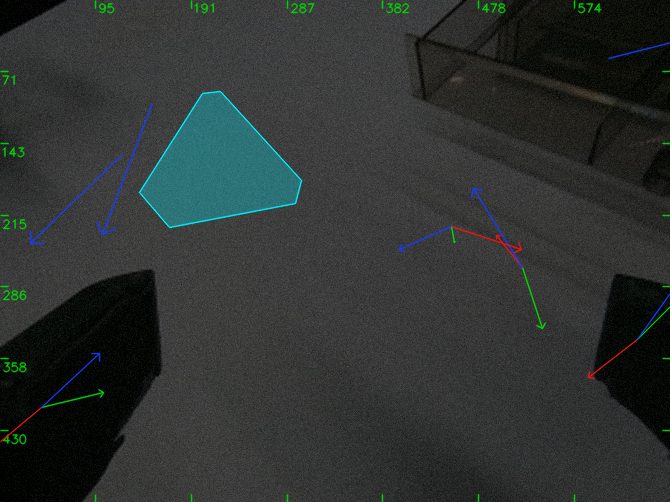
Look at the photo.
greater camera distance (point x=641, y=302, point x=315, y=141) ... point x=315, y=141
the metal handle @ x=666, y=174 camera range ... 12.8 cm
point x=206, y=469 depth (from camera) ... 15.8 cm
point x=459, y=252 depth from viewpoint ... 18.6 cm
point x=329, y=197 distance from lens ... 22.1 cm
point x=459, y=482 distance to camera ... 13.8 cm
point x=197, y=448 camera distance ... 16.4 cm
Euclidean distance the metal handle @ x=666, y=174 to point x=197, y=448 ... 17.4 cm
